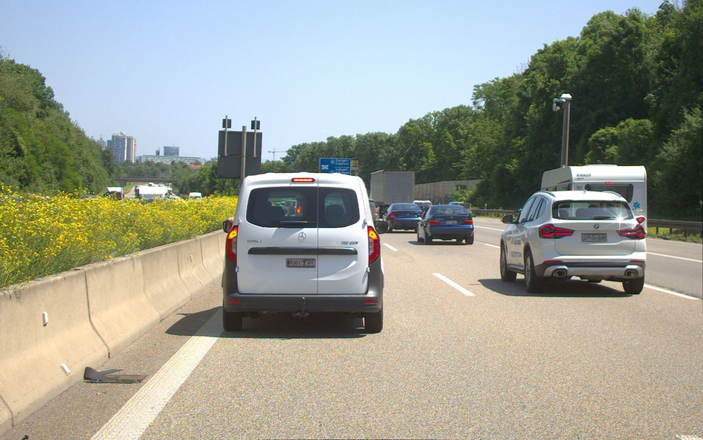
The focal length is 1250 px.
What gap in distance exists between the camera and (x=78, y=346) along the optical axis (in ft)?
33.9

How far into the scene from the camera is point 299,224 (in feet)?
43.0

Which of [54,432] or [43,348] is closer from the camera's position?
[54,432]

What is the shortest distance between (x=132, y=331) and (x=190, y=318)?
2.95 m

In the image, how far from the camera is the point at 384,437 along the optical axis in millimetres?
8021

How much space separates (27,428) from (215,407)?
147 centimetres

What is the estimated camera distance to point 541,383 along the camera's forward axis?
10.4 m

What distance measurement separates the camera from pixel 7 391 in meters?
8.14

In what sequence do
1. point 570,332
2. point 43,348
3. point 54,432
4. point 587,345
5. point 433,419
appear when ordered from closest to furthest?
1. point 54,432
2. point 433,419
3. point 43,348
4. point 587,345
5. point 570,332

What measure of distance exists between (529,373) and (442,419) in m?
2.51

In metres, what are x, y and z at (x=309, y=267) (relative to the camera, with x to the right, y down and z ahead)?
(-0.42, 0.54, 13.16)

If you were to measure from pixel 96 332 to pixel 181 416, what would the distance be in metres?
2.75

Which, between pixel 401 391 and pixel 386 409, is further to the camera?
pixel 401 391

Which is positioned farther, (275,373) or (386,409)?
(275,373)

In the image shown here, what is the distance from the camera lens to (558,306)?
17.9 meters

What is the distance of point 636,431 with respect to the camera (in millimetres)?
8302

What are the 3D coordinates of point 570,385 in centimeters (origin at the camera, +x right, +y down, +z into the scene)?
(182, 138, 1030)

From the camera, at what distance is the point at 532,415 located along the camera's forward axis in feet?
29.0

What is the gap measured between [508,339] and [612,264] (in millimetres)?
6045

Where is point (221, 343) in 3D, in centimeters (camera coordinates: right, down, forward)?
(-132, 131, 1297)

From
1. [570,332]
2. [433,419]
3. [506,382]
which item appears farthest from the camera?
[570,332]

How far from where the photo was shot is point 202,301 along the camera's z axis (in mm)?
18077

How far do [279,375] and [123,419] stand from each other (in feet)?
7.70
